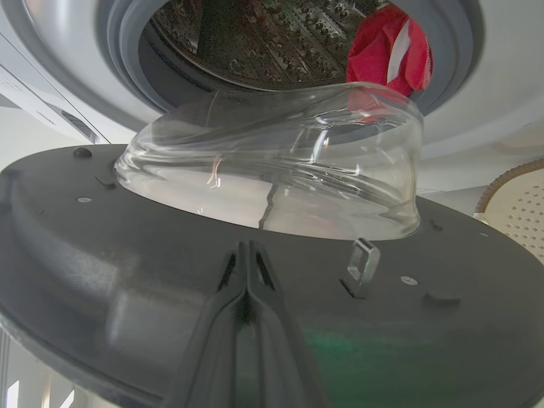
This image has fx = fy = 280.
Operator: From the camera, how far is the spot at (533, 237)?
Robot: 37.4 cm
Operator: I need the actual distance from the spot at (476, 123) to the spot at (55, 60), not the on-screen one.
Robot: 38.9 cm
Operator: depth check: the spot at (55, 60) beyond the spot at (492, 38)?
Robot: Yes
